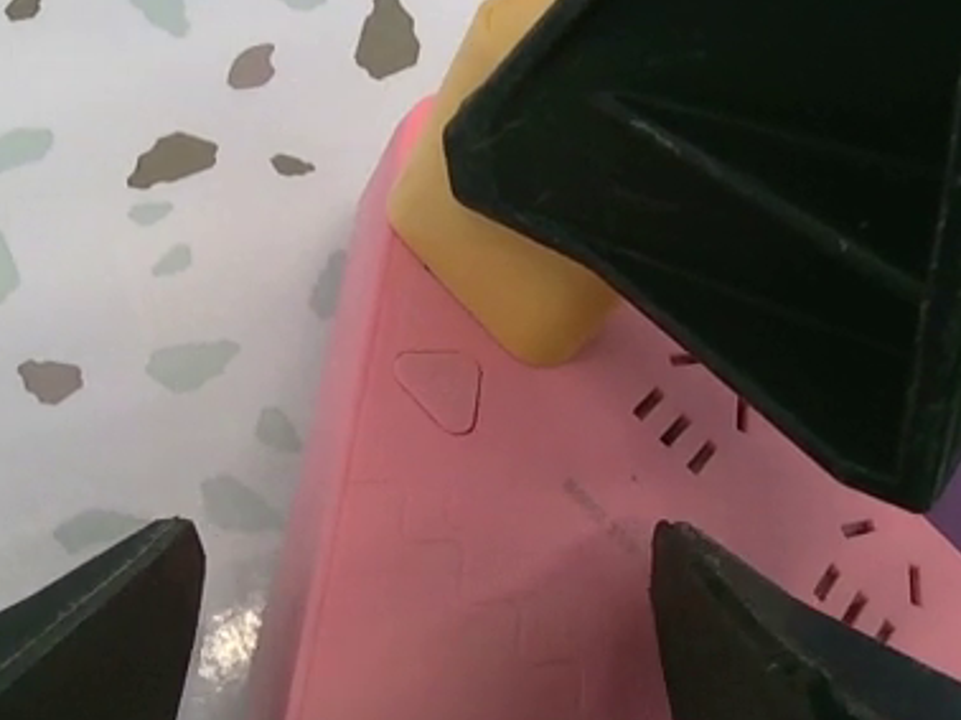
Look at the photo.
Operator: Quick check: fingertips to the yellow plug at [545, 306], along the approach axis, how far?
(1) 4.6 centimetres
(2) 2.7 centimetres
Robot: 2
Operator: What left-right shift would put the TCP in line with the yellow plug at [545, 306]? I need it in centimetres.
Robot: 1.8 centimetres to the right
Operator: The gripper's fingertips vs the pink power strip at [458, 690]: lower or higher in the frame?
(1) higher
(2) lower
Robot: 1
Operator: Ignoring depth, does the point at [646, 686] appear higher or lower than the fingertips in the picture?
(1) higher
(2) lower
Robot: 2
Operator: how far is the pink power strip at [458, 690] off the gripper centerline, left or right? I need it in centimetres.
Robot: 0.5 centimetres to the right
